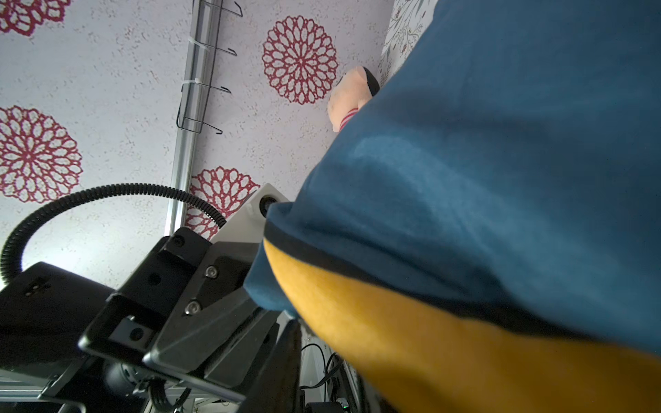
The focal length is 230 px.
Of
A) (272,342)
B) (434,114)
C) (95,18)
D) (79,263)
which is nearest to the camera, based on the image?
(434,114)

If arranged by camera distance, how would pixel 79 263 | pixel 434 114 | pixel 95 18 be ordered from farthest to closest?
pixel 79 263 → pixel 95 18 → pixel 434 114

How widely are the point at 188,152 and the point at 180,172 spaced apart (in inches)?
1.73

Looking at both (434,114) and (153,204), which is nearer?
(434,114)

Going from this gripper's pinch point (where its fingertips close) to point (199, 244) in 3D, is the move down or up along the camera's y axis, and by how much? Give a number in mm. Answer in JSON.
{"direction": "up", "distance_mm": 28}

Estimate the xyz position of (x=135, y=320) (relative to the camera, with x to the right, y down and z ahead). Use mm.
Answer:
(-95, 54, 114)

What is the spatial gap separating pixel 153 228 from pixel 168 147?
17.5 centimetres

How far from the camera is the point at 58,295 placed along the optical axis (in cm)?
13.5

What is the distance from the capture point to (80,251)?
19.66 inches

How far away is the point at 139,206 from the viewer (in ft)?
1.670

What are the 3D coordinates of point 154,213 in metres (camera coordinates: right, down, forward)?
(-0.389, 0.022, 0.518)

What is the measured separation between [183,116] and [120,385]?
44.0cm

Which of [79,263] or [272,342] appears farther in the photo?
[79,263]

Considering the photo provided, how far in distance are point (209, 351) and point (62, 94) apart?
614 mm

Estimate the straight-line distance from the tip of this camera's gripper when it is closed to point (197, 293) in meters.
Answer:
0.067

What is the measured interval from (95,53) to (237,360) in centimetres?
61.2

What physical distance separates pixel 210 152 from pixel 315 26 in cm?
35.0

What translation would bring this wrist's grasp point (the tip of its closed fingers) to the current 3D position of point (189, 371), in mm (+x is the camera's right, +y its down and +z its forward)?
(-67, 25, 16)

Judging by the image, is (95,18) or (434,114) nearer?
(434,114)

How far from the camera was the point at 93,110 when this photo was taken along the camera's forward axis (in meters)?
0.454

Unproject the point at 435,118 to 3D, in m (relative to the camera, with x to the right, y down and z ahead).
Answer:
(0.028, -0.021, 0.060)

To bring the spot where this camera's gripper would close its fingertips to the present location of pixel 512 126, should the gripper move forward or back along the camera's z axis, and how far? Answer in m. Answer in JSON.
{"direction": "back", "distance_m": 0.041}

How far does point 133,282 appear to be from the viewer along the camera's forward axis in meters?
0.117

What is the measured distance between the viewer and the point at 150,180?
50.1 centimetres

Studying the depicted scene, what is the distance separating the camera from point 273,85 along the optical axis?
51.6 centimetres

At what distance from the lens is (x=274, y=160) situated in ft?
1.802

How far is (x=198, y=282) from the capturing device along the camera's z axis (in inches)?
4.57
